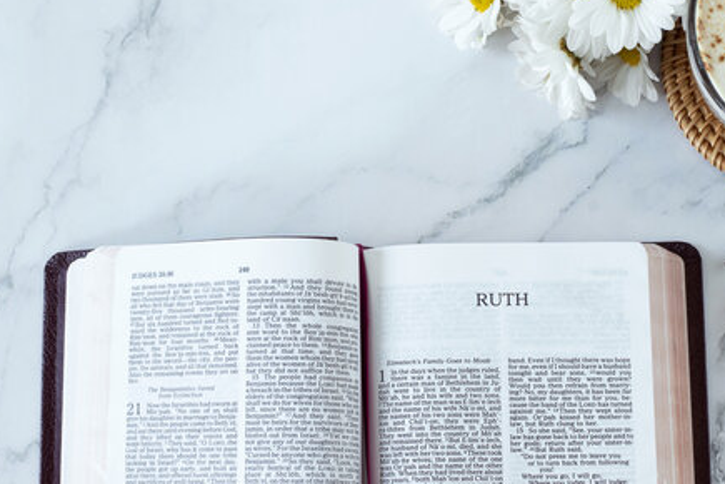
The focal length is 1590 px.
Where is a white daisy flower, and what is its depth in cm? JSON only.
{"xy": [552, 64], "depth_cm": 59.2}
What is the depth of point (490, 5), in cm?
60.0
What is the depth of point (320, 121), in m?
0.628
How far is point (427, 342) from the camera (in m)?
0.588
